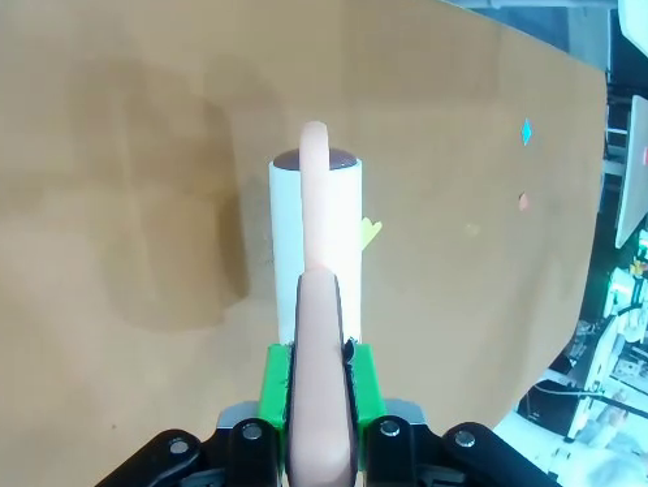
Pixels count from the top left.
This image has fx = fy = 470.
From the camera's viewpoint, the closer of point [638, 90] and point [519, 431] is point [519, 431].
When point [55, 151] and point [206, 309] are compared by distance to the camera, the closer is point [55, 151].
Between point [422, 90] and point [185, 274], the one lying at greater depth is point [422, 90].
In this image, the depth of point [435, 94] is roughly 0.382 m.
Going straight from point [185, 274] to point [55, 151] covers 0.098 m.
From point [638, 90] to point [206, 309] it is 4.898 m.
